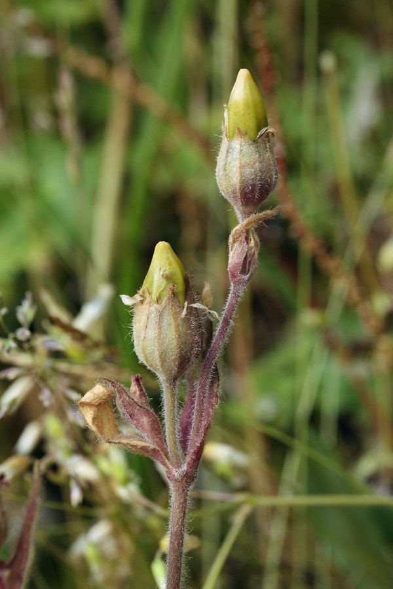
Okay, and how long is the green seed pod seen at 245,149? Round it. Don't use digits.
two centimetres
